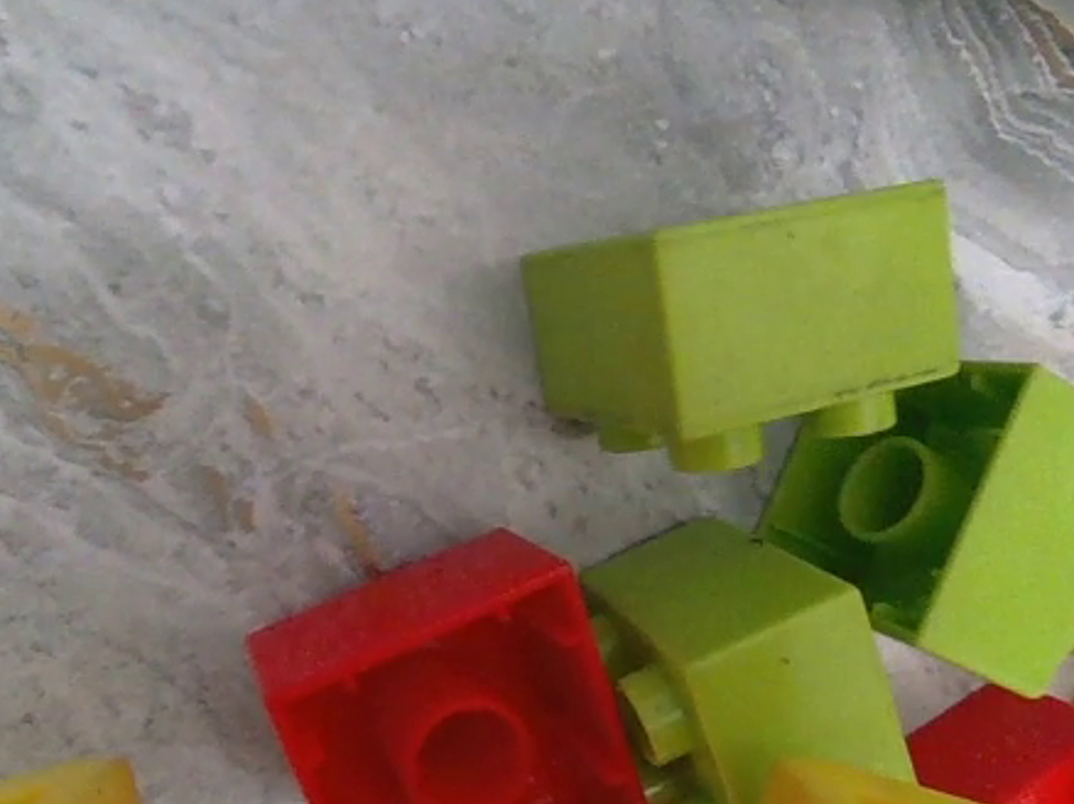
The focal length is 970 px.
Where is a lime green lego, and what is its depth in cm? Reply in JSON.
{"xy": [697, 334], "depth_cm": 8.6}
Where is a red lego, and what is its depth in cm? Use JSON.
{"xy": [440, 702], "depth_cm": 9.4}
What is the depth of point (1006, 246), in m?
0.133
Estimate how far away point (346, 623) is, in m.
0.099
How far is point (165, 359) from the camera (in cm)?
10.3
